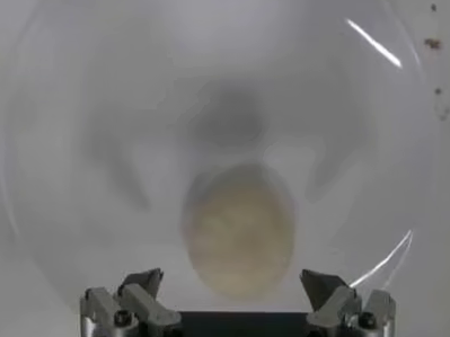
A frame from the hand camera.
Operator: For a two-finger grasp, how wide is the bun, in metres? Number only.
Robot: 0.092
